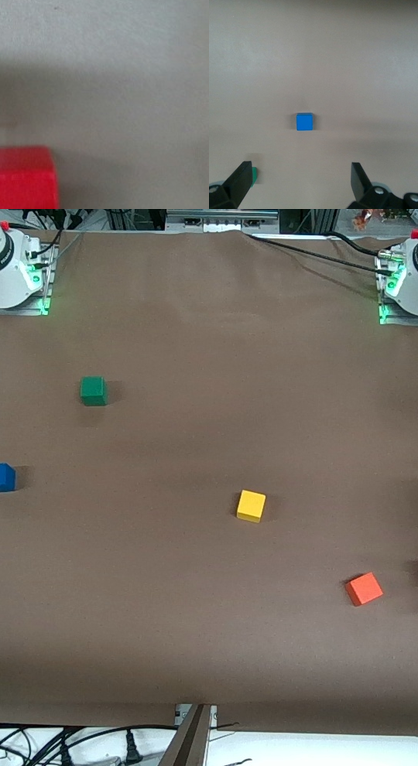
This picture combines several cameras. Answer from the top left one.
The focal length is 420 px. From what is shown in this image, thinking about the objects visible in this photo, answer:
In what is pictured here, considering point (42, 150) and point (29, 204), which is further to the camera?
point (42, 150)

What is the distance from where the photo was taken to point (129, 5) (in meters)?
0.253

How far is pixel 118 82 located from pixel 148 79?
0.060 feet

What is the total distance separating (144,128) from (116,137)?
0.059ft

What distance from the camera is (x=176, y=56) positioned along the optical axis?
0.867ft

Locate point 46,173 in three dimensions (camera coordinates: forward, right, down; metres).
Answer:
(0.209, -0.029, 0.035)

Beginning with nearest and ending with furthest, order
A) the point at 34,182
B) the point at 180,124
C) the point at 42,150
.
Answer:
1. the point at 34,182
2. the point at 42,150
3. the point at 180,124

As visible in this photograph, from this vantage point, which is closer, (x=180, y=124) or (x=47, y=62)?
(x=47, y=62)

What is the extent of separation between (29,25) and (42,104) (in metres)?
0.048

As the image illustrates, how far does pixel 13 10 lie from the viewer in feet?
0.782

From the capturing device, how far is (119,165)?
26.7cm

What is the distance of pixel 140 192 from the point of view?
27.3cm

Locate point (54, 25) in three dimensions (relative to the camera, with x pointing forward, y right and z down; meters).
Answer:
(0.245, -0.030, -0.047)

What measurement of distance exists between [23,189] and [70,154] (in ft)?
0.189

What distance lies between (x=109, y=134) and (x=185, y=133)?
47mm

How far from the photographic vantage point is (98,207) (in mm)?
269

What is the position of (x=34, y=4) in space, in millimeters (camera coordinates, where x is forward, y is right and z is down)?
(241, -41, -59)

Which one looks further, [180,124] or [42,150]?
[180,124]

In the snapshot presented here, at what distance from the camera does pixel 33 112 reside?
0.250m

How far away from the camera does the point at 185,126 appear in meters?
0.272

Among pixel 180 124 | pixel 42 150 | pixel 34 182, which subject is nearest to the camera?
pixel 34 182

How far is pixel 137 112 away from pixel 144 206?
6.1 cm

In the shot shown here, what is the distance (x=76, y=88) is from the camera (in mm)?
254
